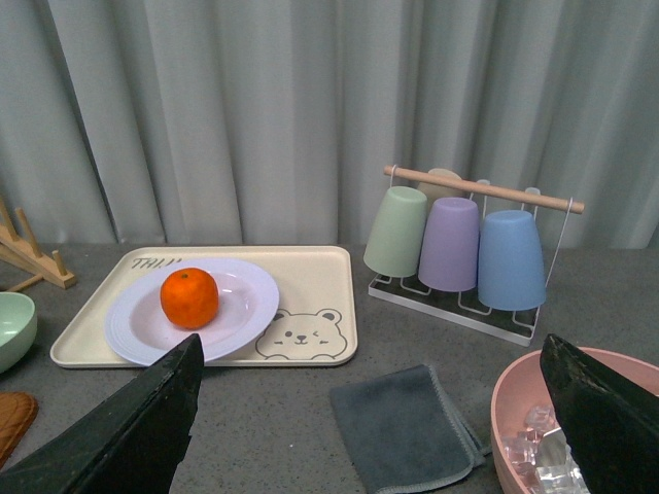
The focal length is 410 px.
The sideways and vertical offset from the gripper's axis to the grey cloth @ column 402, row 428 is 6 centimetres right and 29 centimetres down.
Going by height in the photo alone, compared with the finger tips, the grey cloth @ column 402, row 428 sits lower.
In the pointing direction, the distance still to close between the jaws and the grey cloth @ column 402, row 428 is 19 centimetres.
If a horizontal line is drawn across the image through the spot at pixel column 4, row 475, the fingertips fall above it.
